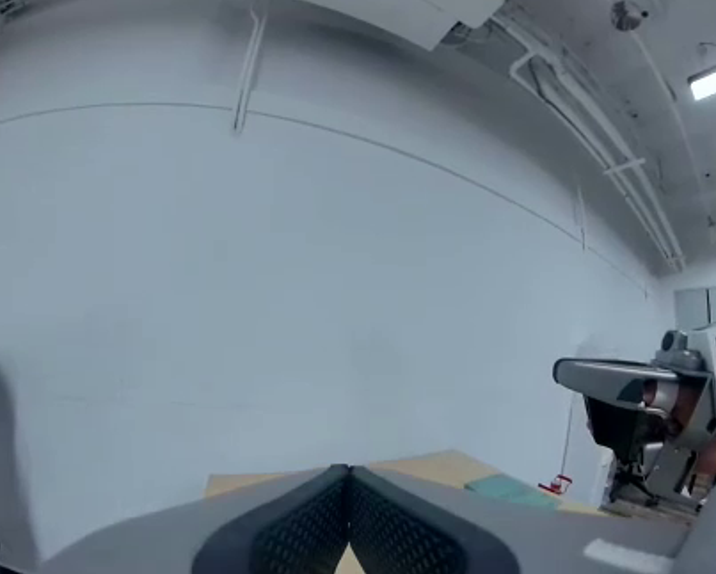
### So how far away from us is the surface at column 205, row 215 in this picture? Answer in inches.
Approximately 33.0 inches.

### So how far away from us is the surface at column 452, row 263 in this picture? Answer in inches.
Approximately 47.4 inches.

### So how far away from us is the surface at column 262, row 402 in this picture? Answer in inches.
Approximately 30.8 inches.

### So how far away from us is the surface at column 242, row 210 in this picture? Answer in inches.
Approximately 35.1 inches.

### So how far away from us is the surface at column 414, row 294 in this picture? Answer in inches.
Approximately 42.9 inches.

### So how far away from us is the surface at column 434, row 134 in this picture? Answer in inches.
Approximately 52.9 inches.

